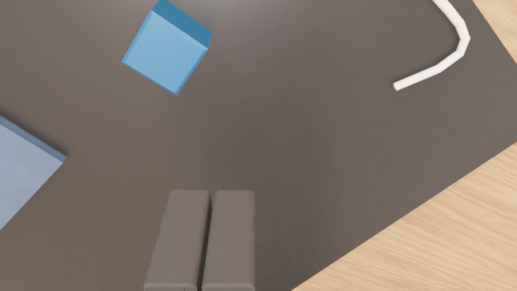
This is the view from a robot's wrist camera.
What's the distance between the gripper's fingertips and the surface at x=66, y=162 (cm)? Return JSON.
=> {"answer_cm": 12.9}
Within 1 cm, is the end effector aimed at the block at x=168, y=47? Return JSON.
=> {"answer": false}
Current distance from fingertips to the surface at x=258, y=44 (cm)? Return JSON.
=> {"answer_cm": 8.9}
Estimate how far the surface at x=481, y=71 sits to the left or right of the gripper tips. (in cm) Return JSON. Use signs: + is right.
=> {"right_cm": 11.8}
Work out how far the block at x=168, y=47 is from the camera's viewpoint. (in cm) Return JSON.
=> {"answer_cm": 13.5}
